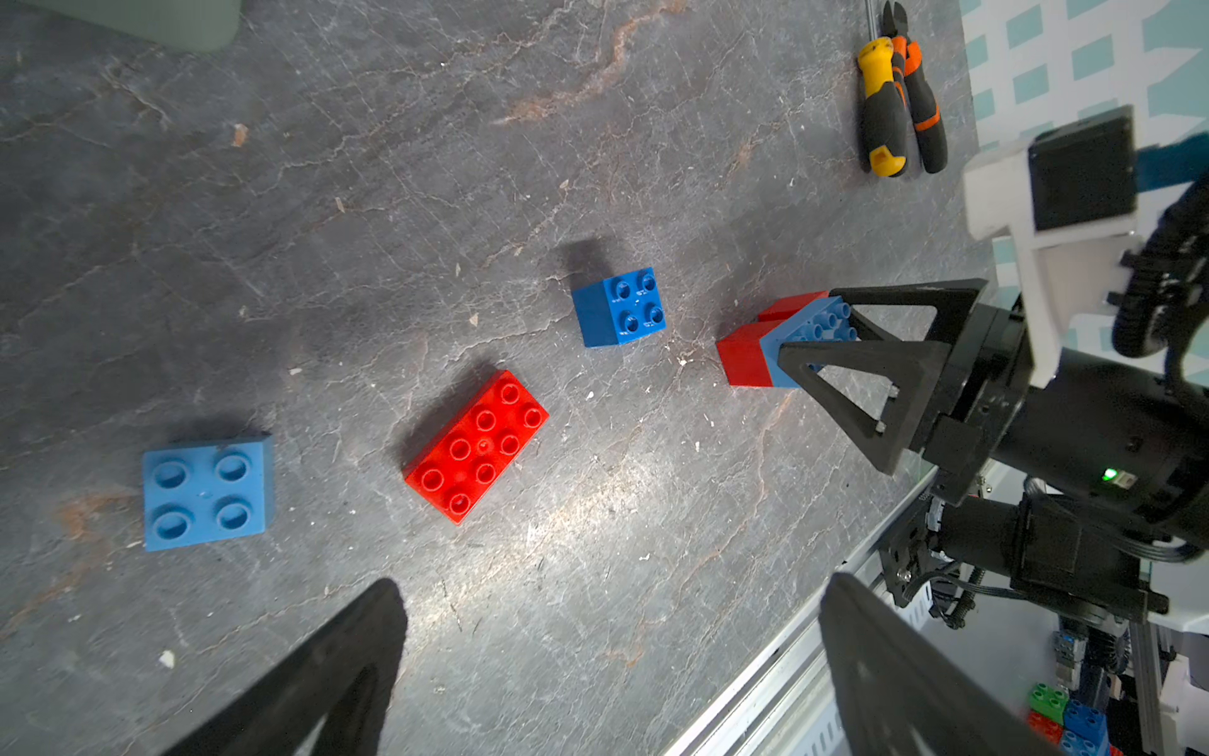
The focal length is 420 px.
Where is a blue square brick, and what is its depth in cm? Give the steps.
Location: (208, 484)
Opposite edges: (204, 443), (212, 541)
Apparent size = sqrt((212 - 204)^2 + (541 - 443)^2) = 98 px
Real size ≈ 3.3 cm
Distance = focal length * real size / apparent size = 420 * 3.3 / 98 = 14.1 cm
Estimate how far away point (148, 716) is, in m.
0.155
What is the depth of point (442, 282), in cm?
20.8
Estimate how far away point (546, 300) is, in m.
0.235
